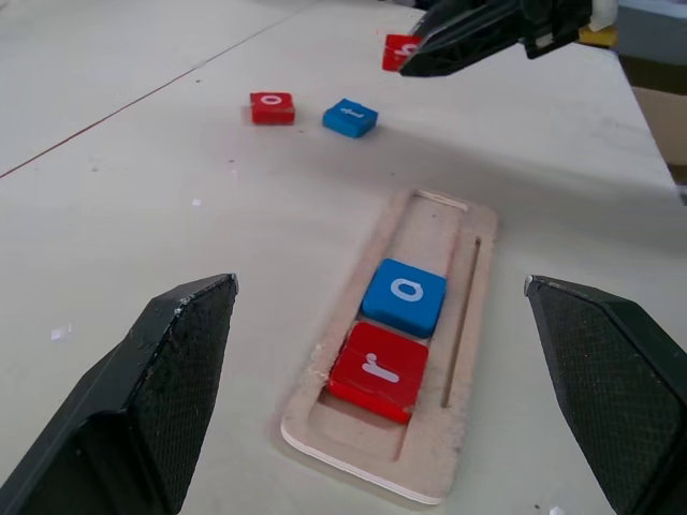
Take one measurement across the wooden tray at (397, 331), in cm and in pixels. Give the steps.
True span ≈ 5.7 cm
Edge pixels: (336, 305), (473, 364)
Span in the image = √((473 - 336)² + (364 - 305)²) = 149 px
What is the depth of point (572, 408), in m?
0.083
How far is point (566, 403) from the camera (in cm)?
8.7
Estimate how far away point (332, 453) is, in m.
0.130
